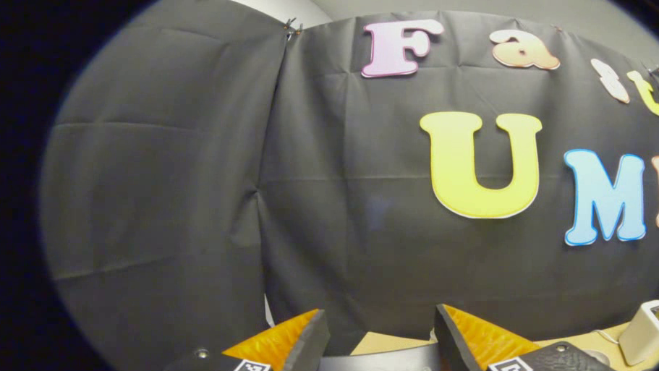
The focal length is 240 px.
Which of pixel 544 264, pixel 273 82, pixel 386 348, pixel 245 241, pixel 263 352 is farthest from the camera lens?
pixel 273 82

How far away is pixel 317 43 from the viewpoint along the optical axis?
785 mm

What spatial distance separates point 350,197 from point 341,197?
0.088 ft

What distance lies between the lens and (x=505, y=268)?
0.439 meters

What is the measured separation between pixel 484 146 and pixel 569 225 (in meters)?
0.361

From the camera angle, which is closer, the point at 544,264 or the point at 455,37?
the point at 544,264

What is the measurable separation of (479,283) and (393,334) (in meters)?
0.344

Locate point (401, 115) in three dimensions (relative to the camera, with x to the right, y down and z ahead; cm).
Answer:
(19.6, -23.2, 60.9)

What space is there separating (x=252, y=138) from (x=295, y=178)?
0.237 meters

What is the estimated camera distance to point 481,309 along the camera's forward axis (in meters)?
0.453

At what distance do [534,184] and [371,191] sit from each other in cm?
44.8

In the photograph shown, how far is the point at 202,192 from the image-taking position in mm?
626

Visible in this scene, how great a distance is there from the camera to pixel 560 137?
387 millimetres

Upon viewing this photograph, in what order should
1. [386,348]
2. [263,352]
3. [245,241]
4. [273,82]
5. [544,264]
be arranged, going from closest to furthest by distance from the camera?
[263,352], [544,264], [386,348], [245,241], [273,82]

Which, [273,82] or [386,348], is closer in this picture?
[386,348]

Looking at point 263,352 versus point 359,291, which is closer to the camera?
point 263,352

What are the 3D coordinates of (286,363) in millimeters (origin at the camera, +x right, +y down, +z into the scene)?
(-28, 92, 77)

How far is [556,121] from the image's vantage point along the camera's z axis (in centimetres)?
39.3

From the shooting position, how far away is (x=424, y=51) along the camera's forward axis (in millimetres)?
599

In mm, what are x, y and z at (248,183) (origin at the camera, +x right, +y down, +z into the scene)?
(-279, -13, 757)

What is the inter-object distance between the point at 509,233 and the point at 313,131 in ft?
2.207

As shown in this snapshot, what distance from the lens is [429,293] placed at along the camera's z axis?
1.746ft

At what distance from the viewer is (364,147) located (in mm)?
648
